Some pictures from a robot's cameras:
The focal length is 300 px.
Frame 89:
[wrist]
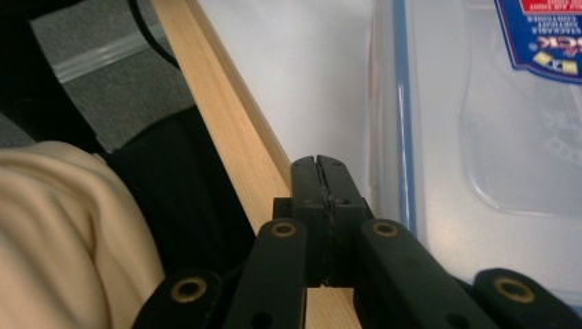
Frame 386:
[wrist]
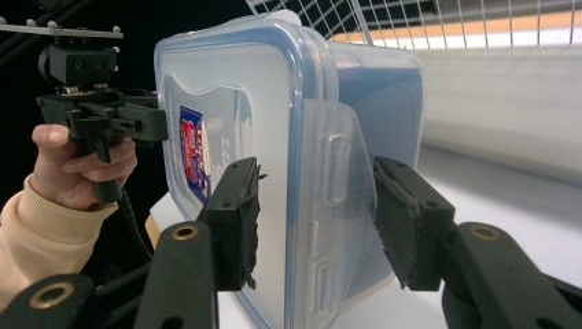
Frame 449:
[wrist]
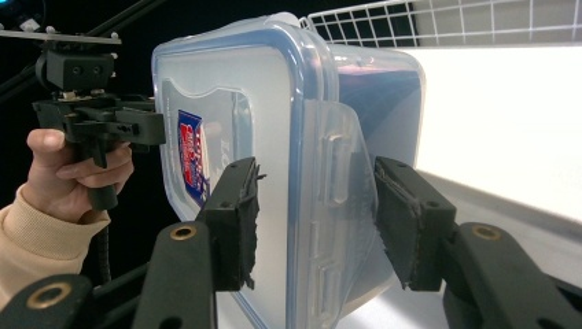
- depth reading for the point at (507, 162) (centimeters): 37
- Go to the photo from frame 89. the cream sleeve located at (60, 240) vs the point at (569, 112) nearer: point at (569, 112)
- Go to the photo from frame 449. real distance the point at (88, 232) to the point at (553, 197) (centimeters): 51
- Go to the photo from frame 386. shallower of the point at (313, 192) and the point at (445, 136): point at (313, 192)
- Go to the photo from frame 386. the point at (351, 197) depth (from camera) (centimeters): 9
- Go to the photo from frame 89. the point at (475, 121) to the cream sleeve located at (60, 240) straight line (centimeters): 29
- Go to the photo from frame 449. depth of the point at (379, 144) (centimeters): 11
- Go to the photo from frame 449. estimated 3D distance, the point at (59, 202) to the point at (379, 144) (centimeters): 31
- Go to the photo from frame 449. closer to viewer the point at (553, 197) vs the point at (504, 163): point at (553, 197)
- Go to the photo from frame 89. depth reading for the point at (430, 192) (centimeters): 17
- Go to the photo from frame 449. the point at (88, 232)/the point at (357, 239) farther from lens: point at (88, 232)
